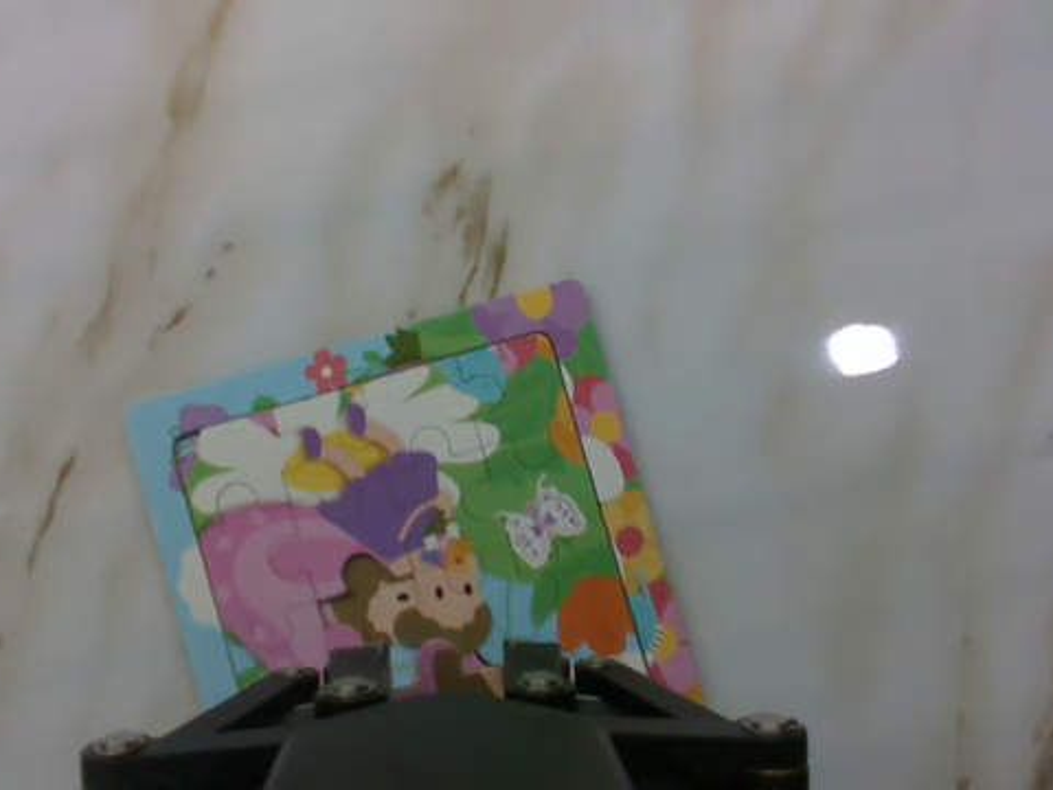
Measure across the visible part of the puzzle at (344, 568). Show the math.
Real size ≈ 14.6 cm
Edge pixels: (181, 615), (639, 486)
Size in the image = sqrt((639 - 181)^2 + (615 - 486)^2) = 476 px
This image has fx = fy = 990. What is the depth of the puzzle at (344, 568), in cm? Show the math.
Distance = focal length * real size / size in the image = 990 * 14.6 / 476 = 30.4 cm
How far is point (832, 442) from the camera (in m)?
0.308
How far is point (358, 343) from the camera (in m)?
0.307
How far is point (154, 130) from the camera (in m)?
0.314
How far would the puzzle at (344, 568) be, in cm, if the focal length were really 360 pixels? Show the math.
Distance = focal length * real size / size in the image = 360 * 14.6 / 476 = 11.0 cm
